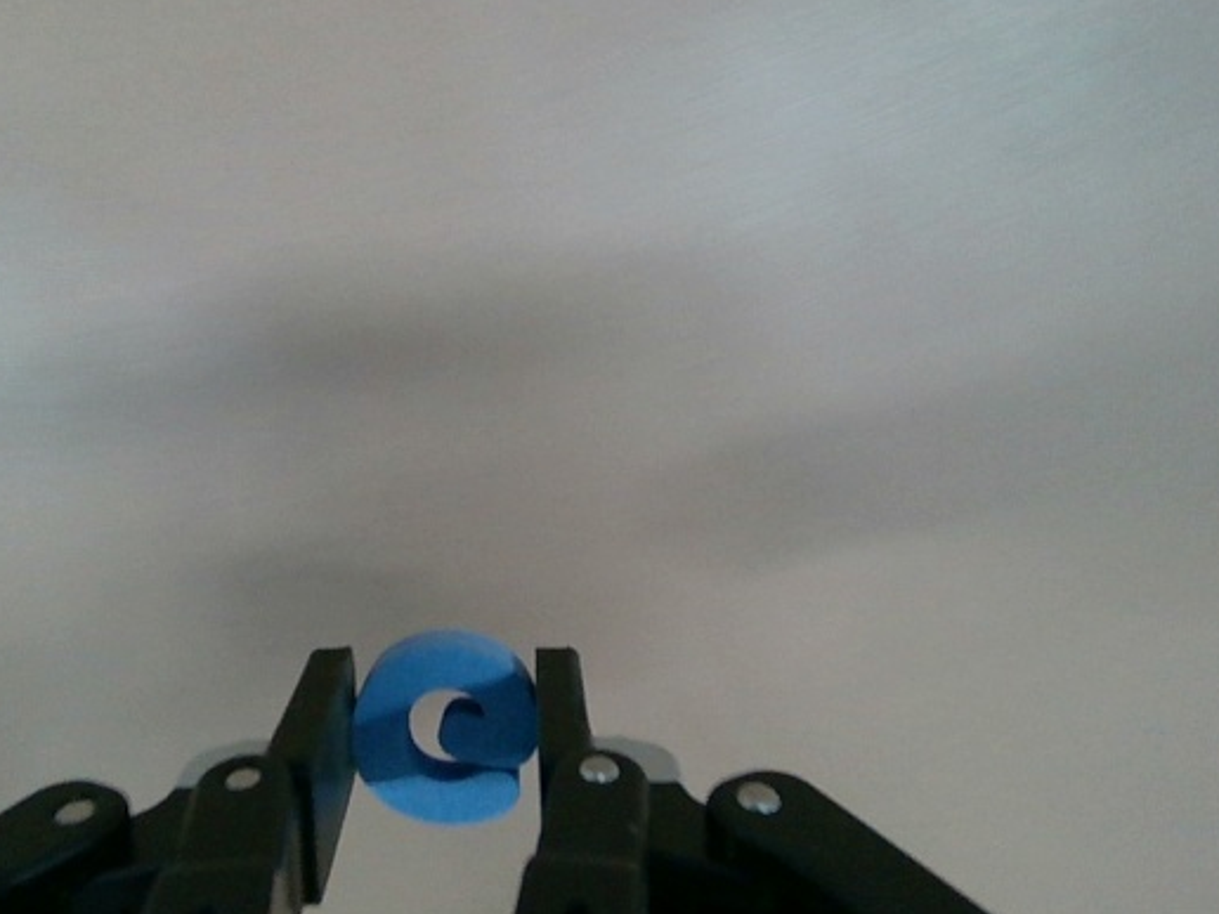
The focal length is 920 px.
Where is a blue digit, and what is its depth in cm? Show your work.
Pixel: (485, 723)
Opposite edges: (445, 631), (445, 823)
Size in pixels = 823 − 631 = 192 px
Real size ≈ 3.1 cm
Distance from the camera = focal length × real size / size in pixels = 920 × 3.1 / 192 = 14.9 cm
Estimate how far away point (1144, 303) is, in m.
0.222
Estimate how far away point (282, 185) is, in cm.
23.4
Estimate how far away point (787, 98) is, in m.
0.220
